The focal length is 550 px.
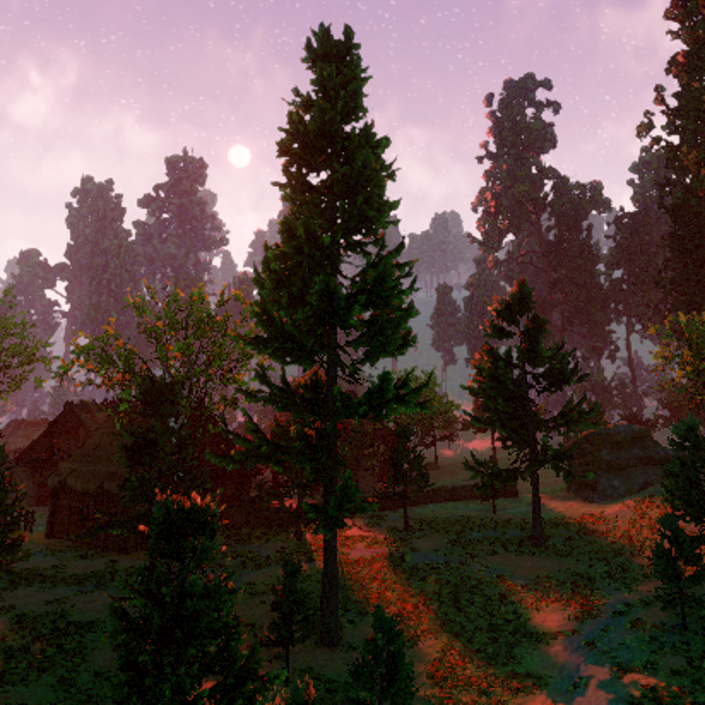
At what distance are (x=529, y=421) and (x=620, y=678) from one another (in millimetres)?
14498

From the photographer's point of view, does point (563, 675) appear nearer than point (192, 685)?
No

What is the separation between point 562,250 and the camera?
73.4 metres

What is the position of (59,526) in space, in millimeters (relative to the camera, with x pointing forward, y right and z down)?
(36328, -17288, 9900)

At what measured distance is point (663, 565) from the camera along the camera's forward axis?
18.7m

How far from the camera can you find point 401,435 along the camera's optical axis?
3433 cm

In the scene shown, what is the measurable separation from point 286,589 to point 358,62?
822 inches

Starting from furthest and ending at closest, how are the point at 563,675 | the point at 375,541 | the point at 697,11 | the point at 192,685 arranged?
the point at 697,11
the point at 375,541
the point at 563,675
the point at 192,685

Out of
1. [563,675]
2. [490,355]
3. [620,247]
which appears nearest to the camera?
[563,675]

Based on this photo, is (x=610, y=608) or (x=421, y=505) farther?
(x=421, y=505)

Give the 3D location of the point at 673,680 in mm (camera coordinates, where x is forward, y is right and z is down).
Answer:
(15976, 9016, 8937)

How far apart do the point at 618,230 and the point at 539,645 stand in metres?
60.7

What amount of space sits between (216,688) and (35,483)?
43454 millimetres

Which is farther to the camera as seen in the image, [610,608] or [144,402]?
[144,402]

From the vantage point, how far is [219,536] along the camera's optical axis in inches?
1346

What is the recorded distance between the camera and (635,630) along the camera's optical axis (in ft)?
63.0

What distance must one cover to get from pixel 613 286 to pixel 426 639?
2289 inches

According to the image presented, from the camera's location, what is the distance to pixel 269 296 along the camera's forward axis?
21926mm

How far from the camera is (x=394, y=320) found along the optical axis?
75.1ft

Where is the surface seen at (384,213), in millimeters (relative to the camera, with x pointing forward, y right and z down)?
(21205, 1329, -5681)

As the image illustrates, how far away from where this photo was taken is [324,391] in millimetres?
23054

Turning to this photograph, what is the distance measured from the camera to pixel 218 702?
36.5 ft

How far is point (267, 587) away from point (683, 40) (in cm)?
5309
